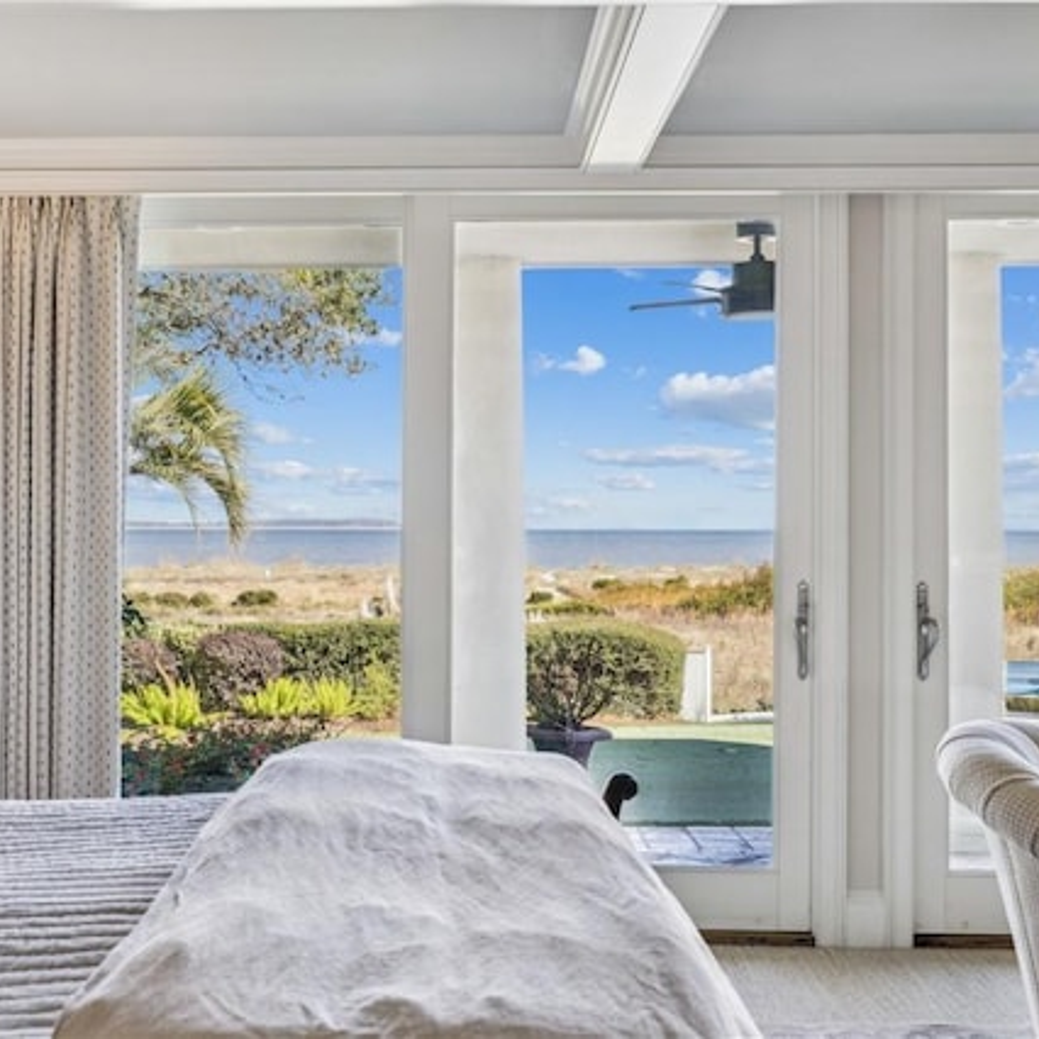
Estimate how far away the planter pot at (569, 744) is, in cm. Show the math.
Edges: (527, 733), (612, 737)
True span ≈ 27.6 cm
Span in pixels = √((612 - 527)² + (737 - 733)²) = 85 px
Focal length ≈ 1110 px
Depth = focal length × true span / span in pixels = 1110 × 27.6 / 85 = 360.4 cm
